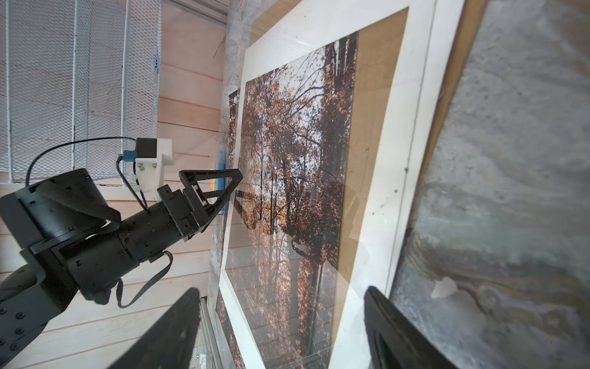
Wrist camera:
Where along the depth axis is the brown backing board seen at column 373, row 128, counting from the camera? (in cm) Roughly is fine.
12 cm
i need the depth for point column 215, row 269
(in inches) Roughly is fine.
18 in
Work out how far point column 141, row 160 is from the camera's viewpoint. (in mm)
278 mm
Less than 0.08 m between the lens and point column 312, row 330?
no
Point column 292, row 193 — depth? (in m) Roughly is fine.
0.20 m
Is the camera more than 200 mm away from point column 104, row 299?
yes
